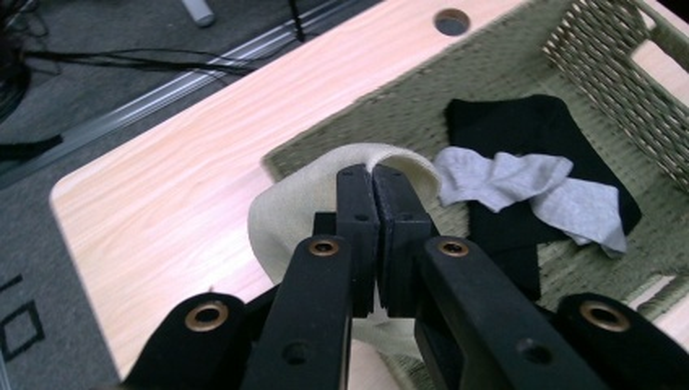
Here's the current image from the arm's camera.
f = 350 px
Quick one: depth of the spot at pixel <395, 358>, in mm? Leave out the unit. 235
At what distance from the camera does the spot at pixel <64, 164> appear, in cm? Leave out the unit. 112.7
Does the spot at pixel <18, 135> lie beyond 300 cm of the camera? No
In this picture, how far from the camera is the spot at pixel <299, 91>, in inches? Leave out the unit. 17.8
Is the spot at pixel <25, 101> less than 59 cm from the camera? No
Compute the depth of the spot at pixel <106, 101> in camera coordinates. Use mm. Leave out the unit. 1210
